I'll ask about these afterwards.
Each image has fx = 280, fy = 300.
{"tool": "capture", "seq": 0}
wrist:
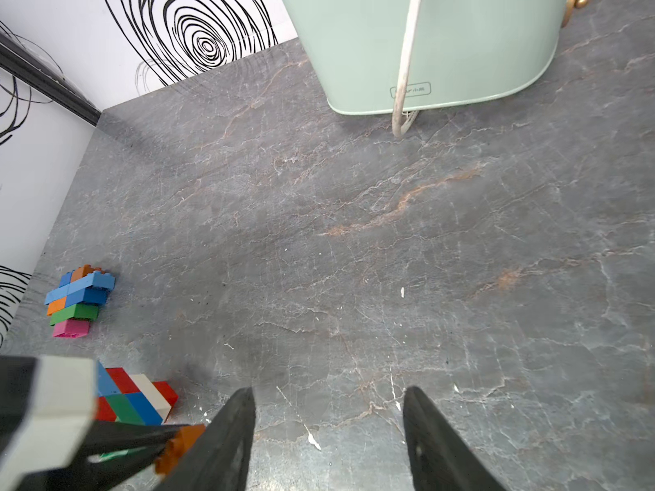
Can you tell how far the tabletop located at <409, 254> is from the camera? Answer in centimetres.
26.8
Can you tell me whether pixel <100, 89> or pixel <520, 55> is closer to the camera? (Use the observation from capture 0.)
pixel <520, 55>
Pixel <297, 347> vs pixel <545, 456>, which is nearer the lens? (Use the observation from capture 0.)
pixel <545, 456>
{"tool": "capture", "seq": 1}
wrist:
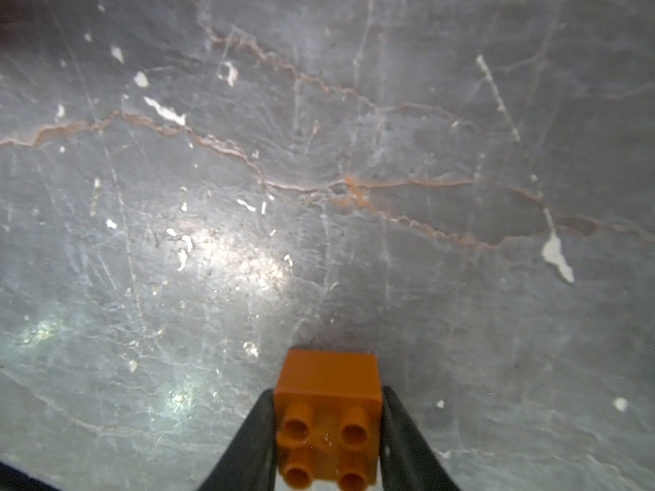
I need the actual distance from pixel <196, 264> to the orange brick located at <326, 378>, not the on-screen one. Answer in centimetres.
5.6
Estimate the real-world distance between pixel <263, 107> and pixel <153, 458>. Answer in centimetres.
14.1
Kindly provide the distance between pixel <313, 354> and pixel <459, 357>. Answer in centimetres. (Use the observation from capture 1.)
5.0
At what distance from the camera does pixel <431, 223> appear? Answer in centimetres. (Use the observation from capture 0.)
26.9
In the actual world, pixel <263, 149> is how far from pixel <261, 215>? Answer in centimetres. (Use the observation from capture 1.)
1.9
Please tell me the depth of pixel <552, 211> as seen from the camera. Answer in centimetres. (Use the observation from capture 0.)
23.0
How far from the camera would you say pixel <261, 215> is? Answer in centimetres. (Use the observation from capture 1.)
8.8
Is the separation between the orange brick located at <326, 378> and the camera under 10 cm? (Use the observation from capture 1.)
Yep.
